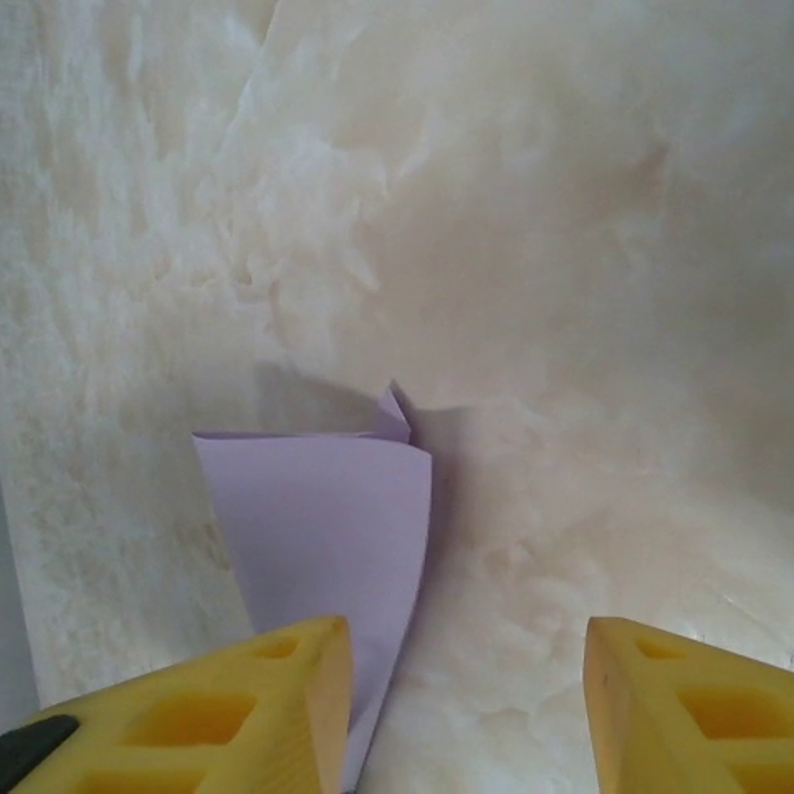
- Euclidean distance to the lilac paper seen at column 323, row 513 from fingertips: 9.7 centimeters
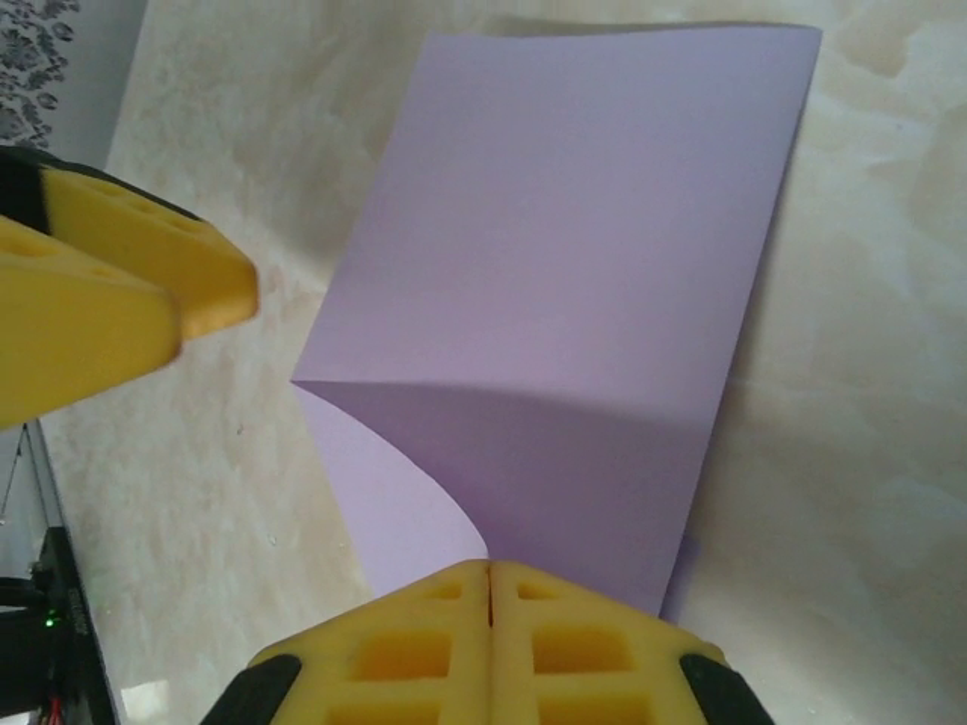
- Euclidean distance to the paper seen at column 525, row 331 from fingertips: 7.2 centimeters
